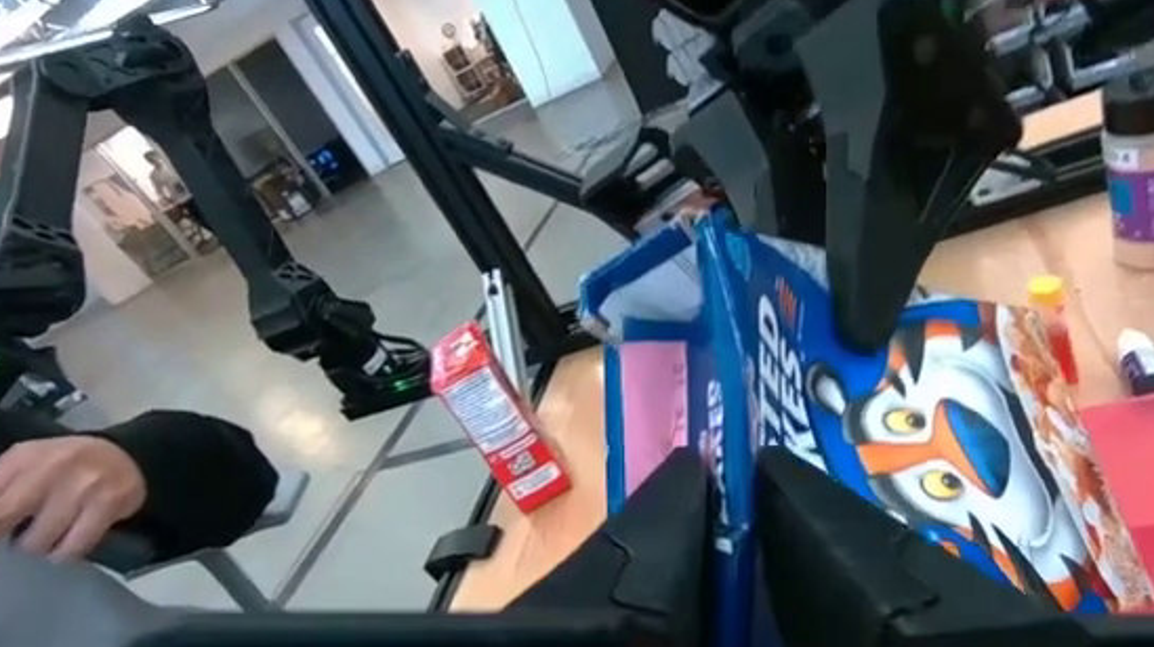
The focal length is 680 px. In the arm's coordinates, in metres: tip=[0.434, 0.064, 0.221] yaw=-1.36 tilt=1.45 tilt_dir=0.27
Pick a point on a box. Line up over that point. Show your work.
Box: at (719, 425)
Spot straight below the gripper: (726, 470)
Gap right in the picture ≈ 0.004 m
Gap up in the picture ≈ -0.008 m (measured in the arm's xy plane; from this camera angle, the point appears above the landing spot)
Picture right, in the arm's axes = (cos(yaw), sin(yaw)) = (cos(-1.36), sin(-1.36)) = (0.209, -0.978)
Picture up, in the arm's axes = (-sin(yaw), cos(yaw)) = (0.978, 0.209)
Move = gap right * picture right + gap up * picture up = 0.004 * (0.209, -0.978) + (-0.008) * (0.978, 0.209) = (-0.007, -0.006) m
Target = tip + move = (0.434, 0.064) + (-0.007, -0.006) = (0.427, 0.058) m
Length of the move = sqrt((-0.007)^2 + (-0.006)^2) = 0.009 m
Lined up already (within 0.02 m)? 0.009 < 0.02, so yes
